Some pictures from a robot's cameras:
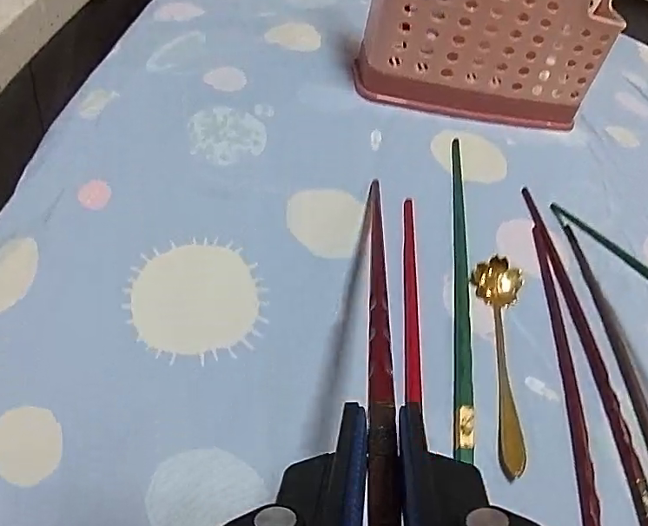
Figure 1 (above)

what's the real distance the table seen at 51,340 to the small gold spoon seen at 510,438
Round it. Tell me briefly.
About 21cm apart.
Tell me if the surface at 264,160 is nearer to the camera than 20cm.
no
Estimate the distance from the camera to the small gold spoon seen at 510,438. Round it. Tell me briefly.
Roughly 22cm.
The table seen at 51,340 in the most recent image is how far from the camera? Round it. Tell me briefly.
The depth is 22cm.
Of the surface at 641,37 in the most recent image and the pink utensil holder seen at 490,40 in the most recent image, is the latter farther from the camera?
no
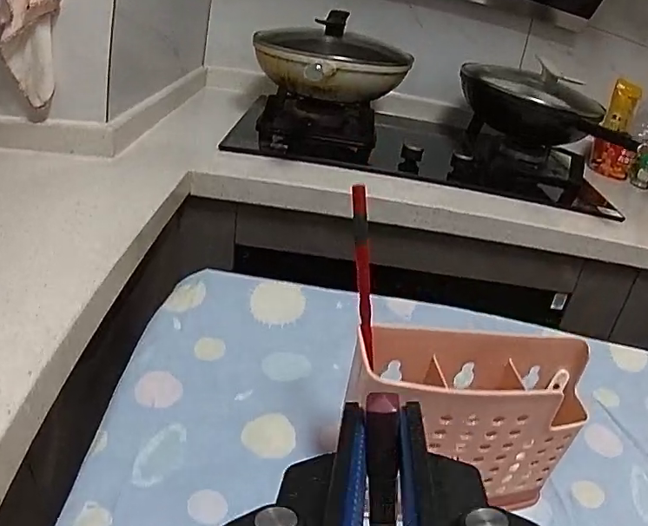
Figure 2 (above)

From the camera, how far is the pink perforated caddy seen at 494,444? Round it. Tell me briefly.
About 35cm from the camera.
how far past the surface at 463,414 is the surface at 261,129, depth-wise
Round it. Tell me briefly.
64cm more distance.
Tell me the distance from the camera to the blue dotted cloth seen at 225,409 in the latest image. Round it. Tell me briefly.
Looks like 46cm.
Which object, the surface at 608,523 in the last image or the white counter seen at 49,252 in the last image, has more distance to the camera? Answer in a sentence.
The white counter seen at 49,252 in the last image is deeper.
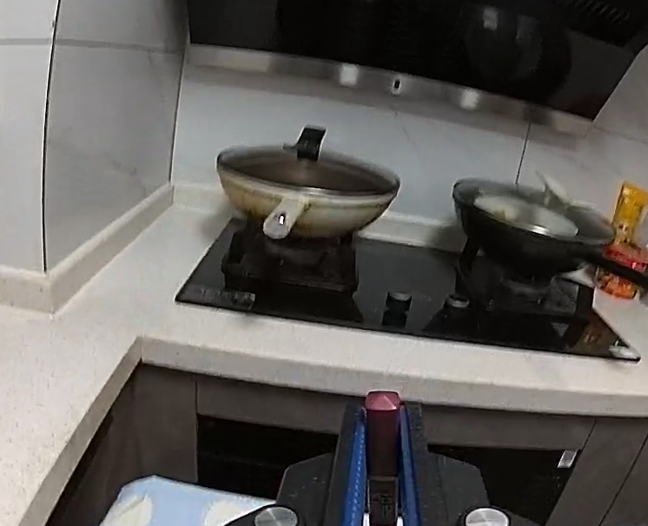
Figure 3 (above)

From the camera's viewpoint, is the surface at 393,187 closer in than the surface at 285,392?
no
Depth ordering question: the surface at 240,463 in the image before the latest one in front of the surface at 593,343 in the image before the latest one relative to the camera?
yes
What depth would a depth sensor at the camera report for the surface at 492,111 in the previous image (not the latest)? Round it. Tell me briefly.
Looks like 99cm.
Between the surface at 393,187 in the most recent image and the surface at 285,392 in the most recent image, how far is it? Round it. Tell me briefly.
It's about 41cm.
